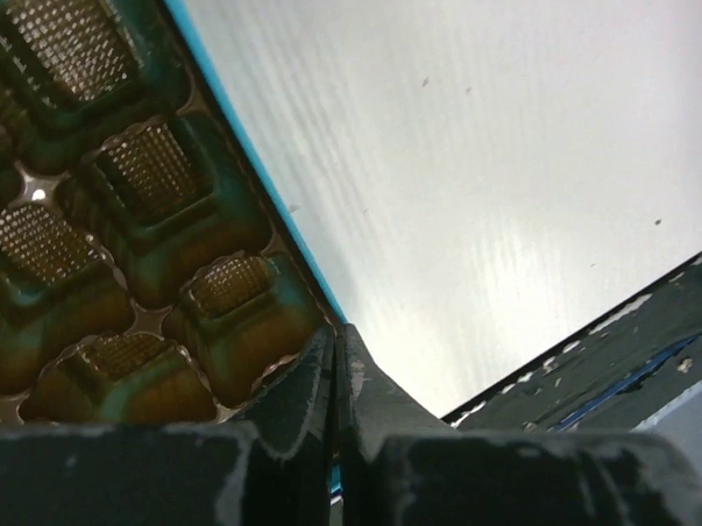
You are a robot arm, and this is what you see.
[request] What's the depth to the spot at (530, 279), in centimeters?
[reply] approx. 26 cm
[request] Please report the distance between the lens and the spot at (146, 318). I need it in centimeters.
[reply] approx. 18 cm
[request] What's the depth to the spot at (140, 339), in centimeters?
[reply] approx. 18 cm
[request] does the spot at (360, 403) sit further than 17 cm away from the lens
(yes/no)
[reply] no
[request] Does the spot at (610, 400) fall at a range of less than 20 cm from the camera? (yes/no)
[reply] no
